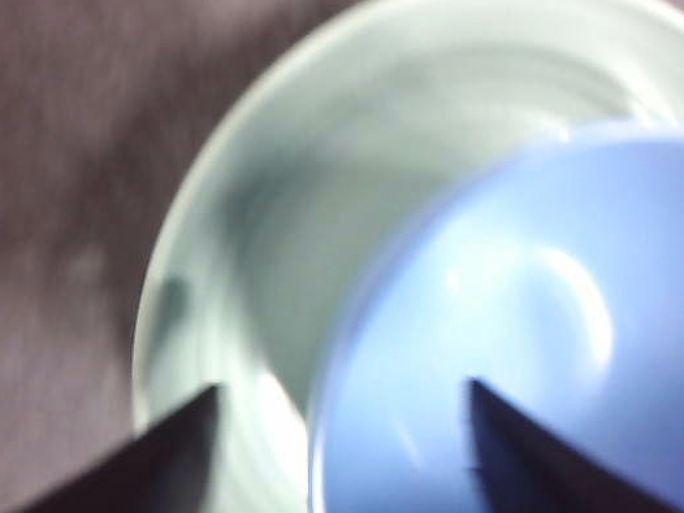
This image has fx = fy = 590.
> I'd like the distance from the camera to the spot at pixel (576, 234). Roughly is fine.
About 17 centimeters
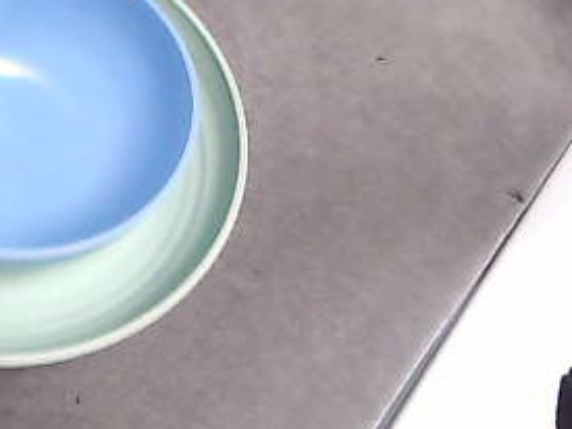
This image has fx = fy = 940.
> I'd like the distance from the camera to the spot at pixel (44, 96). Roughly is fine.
About 44 centimeters
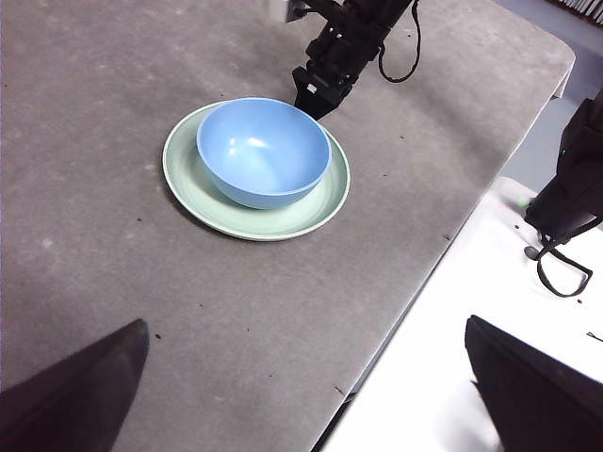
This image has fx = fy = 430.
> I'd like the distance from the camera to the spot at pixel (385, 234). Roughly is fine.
About 47 centimeters
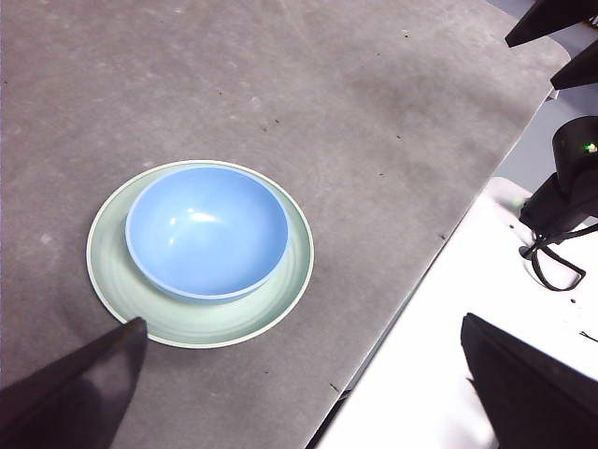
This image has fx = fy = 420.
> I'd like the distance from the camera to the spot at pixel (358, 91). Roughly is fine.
About 61 centimeters
